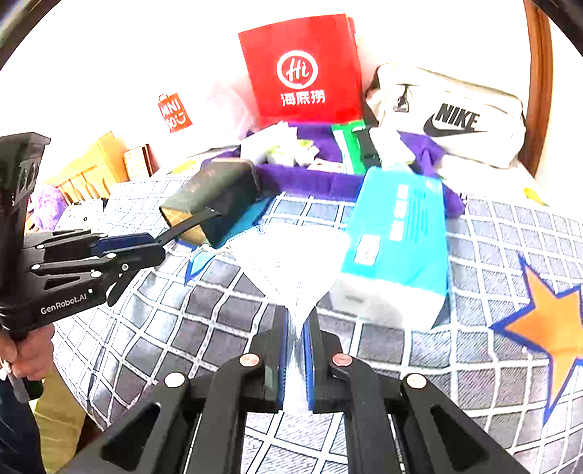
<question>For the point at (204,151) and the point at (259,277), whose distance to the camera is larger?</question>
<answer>point at (204,151)</answer>
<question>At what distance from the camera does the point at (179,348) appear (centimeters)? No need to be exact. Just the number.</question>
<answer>19</answer>
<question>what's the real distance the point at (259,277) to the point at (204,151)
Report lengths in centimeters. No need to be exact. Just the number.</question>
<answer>51</answer>
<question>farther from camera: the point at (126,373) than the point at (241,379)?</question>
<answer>Yep.</answer>
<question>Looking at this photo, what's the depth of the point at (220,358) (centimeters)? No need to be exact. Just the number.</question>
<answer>18</answer>
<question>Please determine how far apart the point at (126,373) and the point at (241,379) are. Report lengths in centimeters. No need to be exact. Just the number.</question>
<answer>21</answer>
